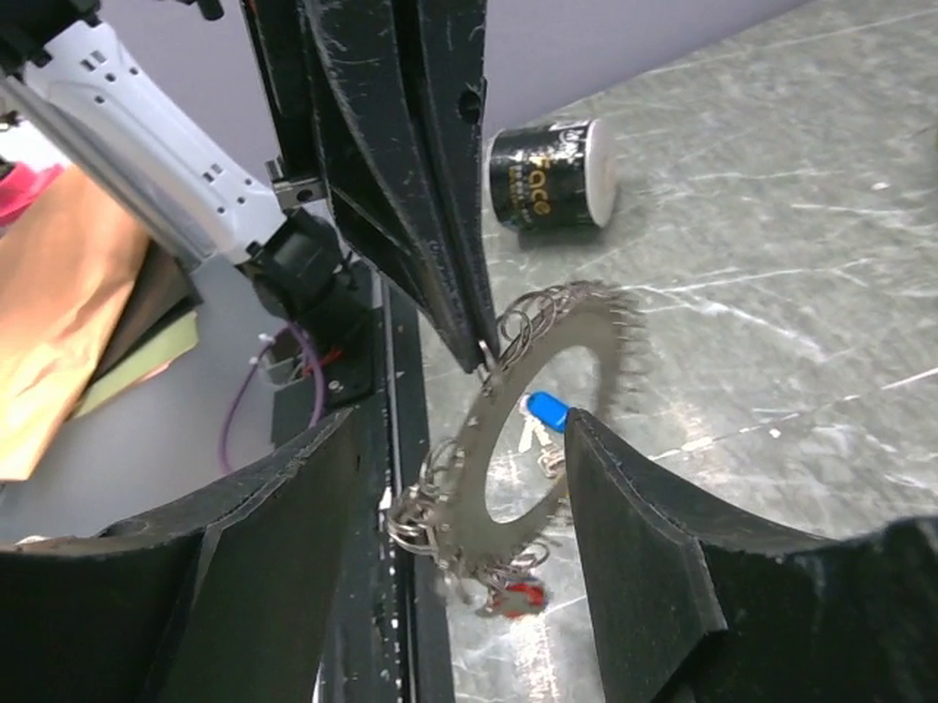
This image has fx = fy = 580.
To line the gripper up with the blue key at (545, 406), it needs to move 57 mm to the right.
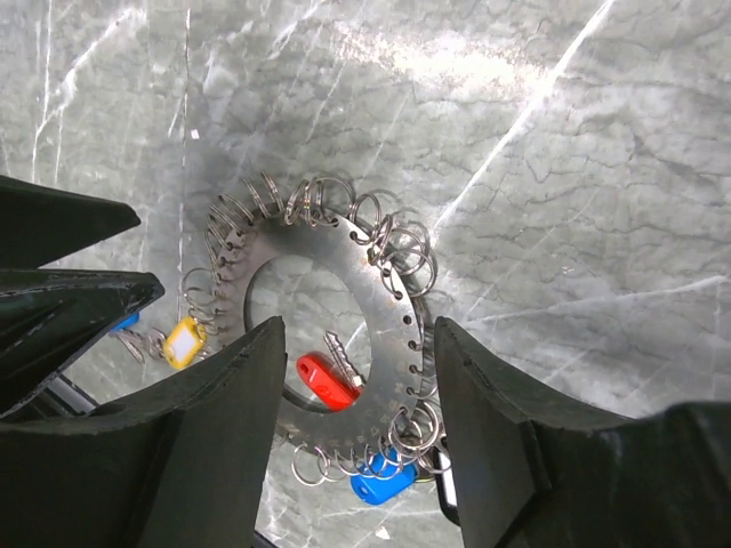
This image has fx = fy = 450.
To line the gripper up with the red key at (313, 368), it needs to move 27 mm to the left.
